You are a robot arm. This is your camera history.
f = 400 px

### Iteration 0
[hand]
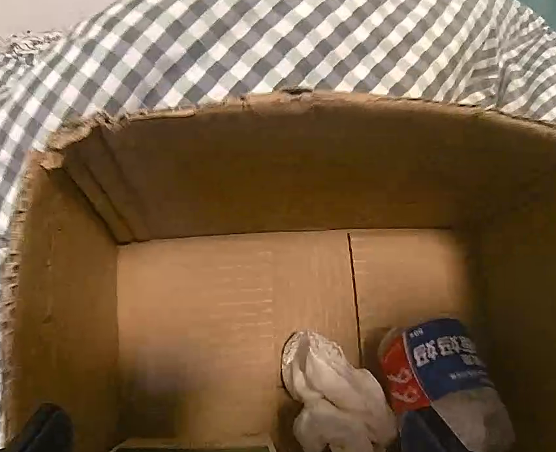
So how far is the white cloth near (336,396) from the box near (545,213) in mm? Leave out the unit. 165

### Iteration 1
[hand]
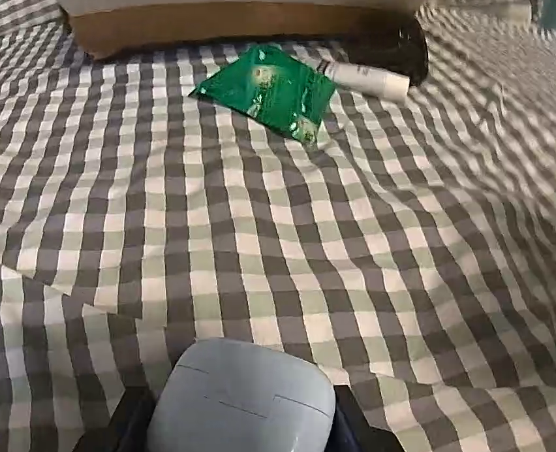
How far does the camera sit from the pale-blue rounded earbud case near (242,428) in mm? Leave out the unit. 89
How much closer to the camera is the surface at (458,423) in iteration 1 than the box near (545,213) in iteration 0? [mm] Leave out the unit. 92
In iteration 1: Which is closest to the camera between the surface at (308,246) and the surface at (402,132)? surface at (308,246)
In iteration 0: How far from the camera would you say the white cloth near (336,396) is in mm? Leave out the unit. 210
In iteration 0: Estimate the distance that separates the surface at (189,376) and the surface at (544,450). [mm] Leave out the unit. 235
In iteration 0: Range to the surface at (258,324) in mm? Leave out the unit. 254
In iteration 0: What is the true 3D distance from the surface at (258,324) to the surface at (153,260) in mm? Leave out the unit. 82
